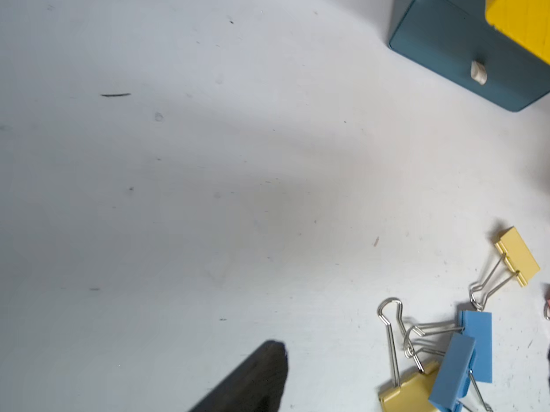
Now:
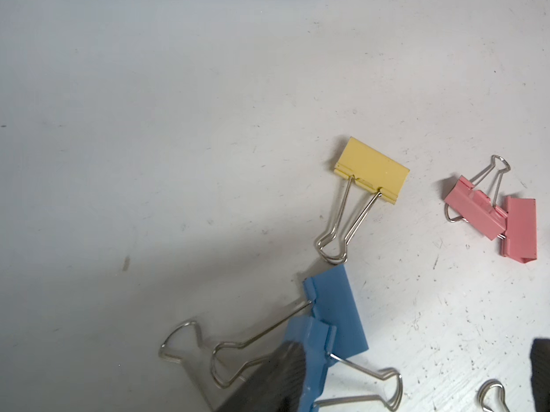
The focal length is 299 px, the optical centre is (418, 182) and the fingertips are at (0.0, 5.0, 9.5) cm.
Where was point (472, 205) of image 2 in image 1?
out of view
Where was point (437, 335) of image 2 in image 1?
[519, 399]
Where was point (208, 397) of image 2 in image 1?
[393, 358]
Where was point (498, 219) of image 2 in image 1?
out of view
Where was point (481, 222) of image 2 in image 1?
out of view
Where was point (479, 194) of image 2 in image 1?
out of view
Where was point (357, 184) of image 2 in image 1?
[505, 260]
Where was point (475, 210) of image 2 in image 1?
out of view
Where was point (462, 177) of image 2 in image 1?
out of view
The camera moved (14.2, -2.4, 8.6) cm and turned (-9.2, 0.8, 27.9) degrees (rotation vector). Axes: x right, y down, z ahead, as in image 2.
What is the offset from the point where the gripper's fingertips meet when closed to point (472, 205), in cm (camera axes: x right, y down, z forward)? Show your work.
Same point in image 1: out of view, so can't triangulate
Depth ~ 24.4 cm
Right of the camera = (x - centre x) * depth / focal length = (472 - 418) * 24.4 / 299 = 4.4 cm
Down from the camera = (y - centre y) * depth / focal length = (205 - 182) * 24.4 / 299 = 1.9 cm
Offset = (right, down, depth) - fingertips = (4.4, 1.9, 24.4) - (0.0, 5.0, 9.5) = (4.4, -3.1, 14.9) cm
Between the fingers? no
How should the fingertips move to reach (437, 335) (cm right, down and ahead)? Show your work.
Same point in image 1: (519, 399)
Lens distortion: small
Corrected for the turn = (519, 399) rotated by (9.2, -0.8, -27.9) degrees = (578, 271)
Parallax in x = 578 - 437 = 141 px
Pixels from centre = 578 - 418 = 160 px
Depth = (focal length * move right - pixels from centre * move ahead) / parallax = (299 * 14.2 - 160 * 8.6) / 141 = (4245.8 - 1376) / 141 = 2869.8 / 141 = 20.4 cm
Right of the camera ~ 1.3 cm
Down from the camera ~ 9.9 cm
Offset = (right, down, depth) - fingertips = (1.3, 9.9, 20.4) - (0.0, 5.0, 9.5) = (1.3, 4.9, 10.9) cm
Between the fingers? no
